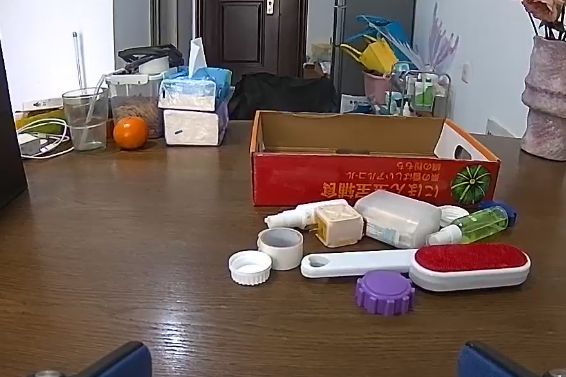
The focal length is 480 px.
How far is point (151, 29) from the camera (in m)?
3.574
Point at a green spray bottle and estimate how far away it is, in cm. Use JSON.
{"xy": [476, 222], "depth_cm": 53.6}
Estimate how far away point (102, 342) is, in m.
0.366
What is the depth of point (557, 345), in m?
0.379
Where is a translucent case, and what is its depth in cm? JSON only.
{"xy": [397, 219], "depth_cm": 51.5}
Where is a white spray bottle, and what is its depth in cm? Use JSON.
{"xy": [299, 215], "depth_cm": 54.5}
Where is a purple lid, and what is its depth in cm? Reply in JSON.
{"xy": [384, 292], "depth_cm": 42.1}
